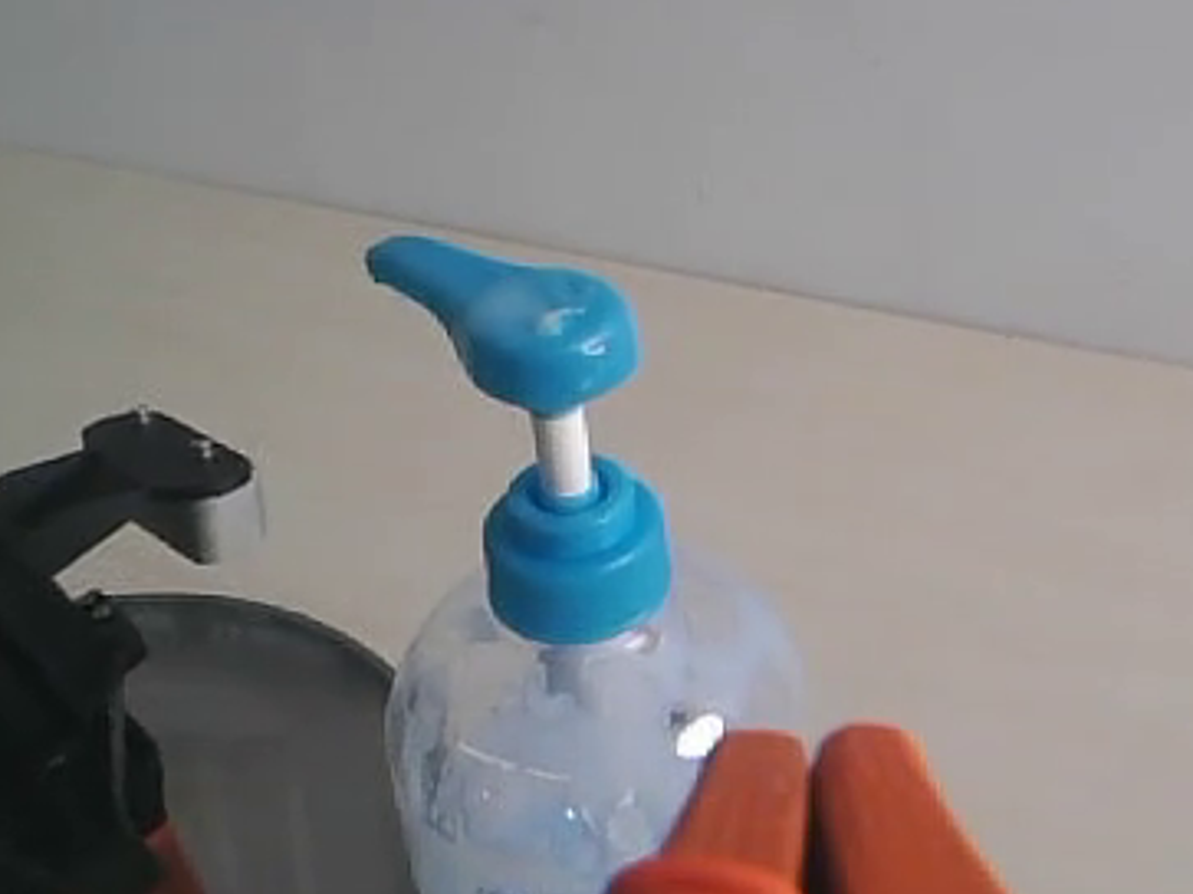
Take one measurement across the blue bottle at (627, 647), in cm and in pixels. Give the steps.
True size ≈ 7.9 cm
Edges: (406, 657), (790, 640)
Size in pixels = √((790 - 406)² + (657 - 640)²) = 384 px
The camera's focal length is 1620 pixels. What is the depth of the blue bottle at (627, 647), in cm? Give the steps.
Distance = focal length · true size / size in pixels = 1620 · 7.9 / 384 = 33.3 cm
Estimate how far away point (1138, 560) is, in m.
0.620
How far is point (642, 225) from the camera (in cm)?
80.6
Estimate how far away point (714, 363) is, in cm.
74.2
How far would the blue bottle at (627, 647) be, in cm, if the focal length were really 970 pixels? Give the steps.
Distance = focal length · true size / size in pixels = 970 · 7.9 / 384 = 20.0 cm
